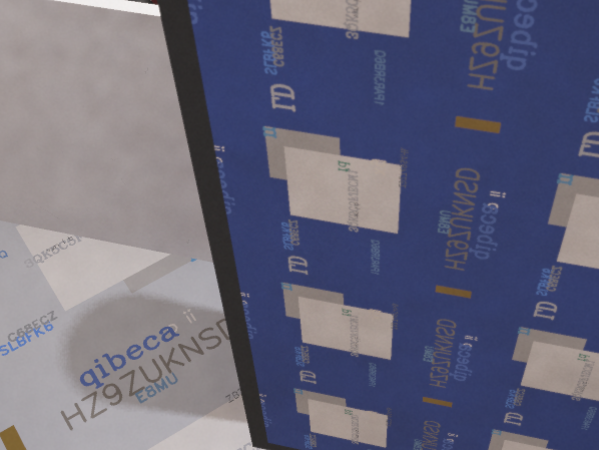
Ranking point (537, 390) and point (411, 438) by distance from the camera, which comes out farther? The more distant is point (411, 438).
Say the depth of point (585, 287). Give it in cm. Somewhere near 32.0 centimetres.
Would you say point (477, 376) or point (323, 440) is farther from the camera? Point (323, 440).
